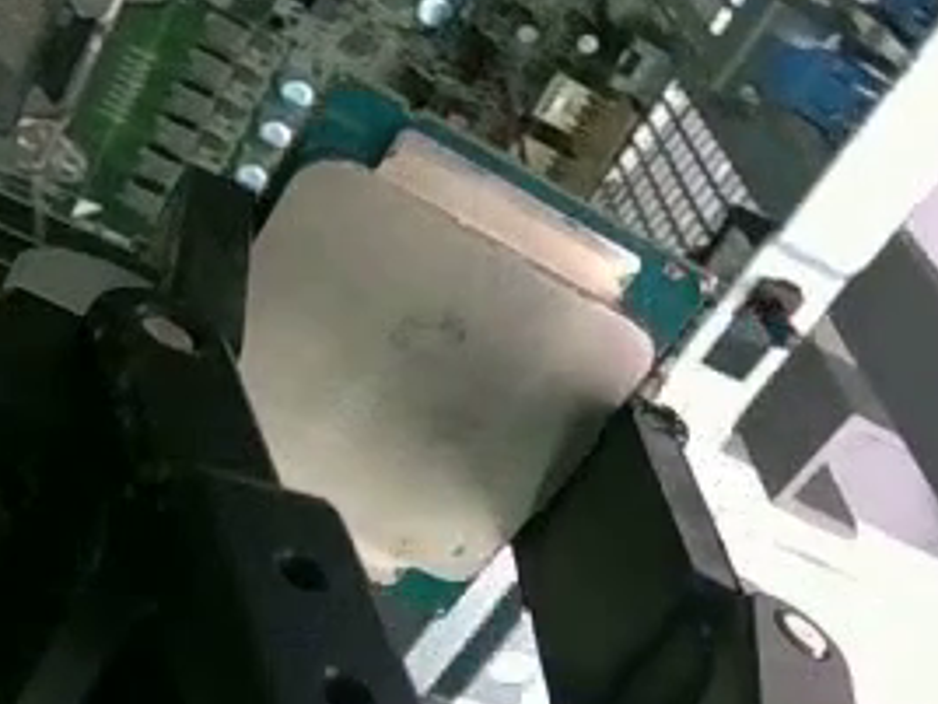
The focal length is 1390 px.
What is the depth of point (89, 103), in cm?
36.8
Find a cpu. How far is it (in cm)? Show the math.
Position in the image: (432, 376)
Endpoints: (268, 197), (576, 457)
Apparent size = √((576 − 268)² + (457 − 197)²) = 403 px
Actual size ≈ 4.2 cm
Depth = focal length × actual size ÷ apparent size = 1390 × 4.2 ÷ 403 = 14.5 cm
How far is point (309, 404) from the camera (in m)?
0.140
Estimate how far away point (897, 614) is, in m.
0.493
